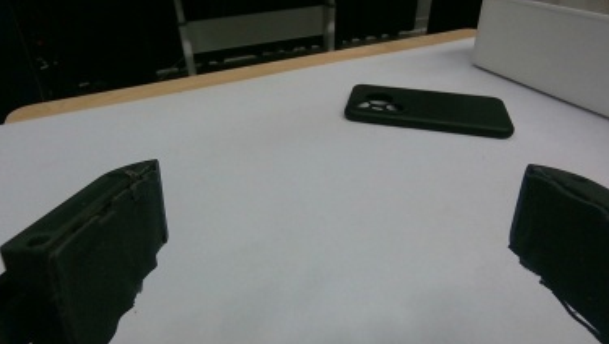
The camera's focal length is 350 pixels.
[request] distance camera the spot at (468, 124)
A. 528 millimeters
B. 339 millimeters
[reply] B
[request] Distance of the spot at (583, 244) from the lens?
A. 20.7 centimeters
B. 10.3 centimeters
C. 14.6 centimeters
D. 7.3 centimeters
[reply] D
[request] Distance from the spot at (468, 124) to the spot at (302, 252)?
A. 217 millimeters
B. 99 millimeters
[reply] A
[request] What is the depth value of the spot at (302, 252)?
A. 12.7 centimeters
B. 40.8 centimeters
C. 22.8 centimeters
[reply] C
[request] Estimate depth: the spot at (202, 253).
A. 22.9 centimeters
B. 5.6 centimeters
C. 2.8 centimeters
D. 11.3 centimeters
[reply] A
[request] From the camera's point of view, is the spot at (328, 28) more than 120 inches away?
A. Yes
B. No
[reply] B
